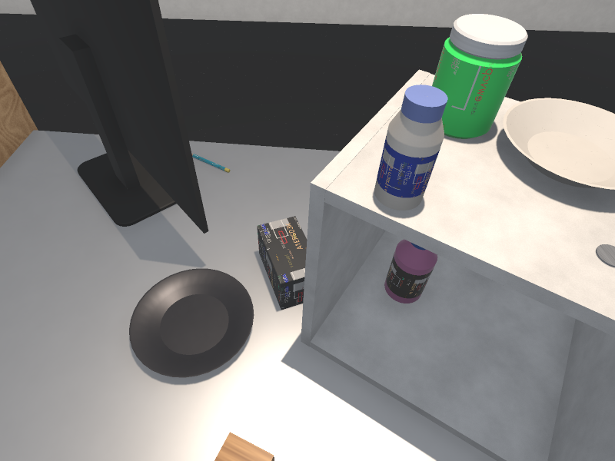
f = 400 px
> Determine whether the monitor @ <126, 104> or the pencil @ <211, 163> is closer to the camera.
The nearer one is the monitor.
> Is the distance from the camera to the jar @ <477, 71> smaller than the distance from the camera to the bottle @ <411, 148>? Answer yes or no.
no
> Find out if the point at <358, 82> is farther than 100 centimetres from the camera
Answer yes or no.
yes
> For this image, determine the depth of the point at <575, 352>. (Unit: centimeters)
56.1 centimetres from the camera.
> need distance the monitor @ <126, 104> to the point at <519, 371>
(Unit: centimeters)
I'd say 68.2 centimetres.
